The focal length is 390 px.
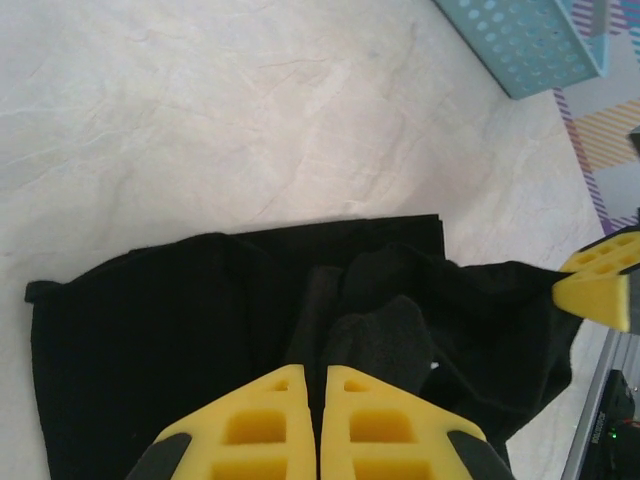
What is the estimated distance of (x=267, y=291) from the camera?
208 millimetres

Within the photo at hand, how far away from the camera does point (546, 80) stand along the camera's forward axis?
0.392 m

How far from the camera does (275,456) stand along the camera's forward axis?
0.191 feet

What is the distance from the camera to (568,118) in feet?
1.895

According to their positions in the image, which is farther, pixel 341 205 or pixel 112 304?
pixel 341 205

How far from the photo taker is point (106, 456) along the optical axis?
158 millimetres

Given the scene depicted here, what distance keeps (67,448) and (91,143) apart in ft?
0.418

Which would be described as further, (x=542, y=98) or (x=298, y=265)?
(x=542, y=98)

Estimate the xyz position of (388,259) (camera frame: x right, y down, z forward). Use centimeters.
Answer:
(4.8, 1.2, 25.5)

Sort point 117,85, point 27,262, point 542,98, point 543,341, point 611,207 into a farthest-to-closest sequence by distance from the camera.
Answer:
1. point 611,207
2. point 542,98
3. point 543,341
4. point 117,85
5. point 27,262

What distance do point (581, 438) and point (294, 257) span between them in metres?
0.426

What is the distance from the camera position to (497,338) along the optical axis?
0.232 metres

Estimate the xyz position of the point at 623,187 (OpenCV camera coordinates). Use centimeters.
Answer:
(46.3, -8.1, 58.2)

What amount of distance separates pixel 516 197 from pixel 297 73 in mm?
282

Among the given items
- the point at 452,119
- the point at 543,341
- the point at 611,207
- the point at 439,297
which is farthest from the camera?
the point at 611,207

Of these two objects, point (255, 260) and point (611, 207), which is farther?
point (611, 207)

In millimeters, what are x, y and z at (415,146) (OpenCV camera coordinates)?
(82, -77, 317)

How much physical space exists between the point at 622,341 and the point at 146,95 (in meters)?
0.664

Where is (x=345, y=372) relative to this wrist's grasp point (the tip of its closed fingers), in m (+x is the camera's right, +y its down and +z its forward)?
(0.006, -0.007, -0.007)

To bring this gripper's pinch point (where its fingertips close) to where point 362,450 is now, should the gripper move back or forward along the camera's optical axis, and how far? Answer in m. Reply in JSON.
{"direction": "back", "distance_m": 0.034}

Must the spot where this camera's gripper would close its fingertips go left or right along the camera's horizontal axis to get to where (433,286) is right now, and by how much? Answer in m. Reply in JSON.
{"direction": "right", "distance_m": 0.076}

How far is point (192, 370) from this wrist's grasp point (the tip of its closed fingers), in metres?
0.109

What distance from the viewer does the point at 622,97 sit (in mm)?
525

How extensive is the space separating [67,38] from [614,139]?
0.664m

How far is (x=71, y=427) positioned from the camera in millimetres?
154

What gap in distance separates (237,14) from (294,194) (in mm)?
111

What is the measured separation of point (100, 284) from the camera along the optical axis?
0.166m
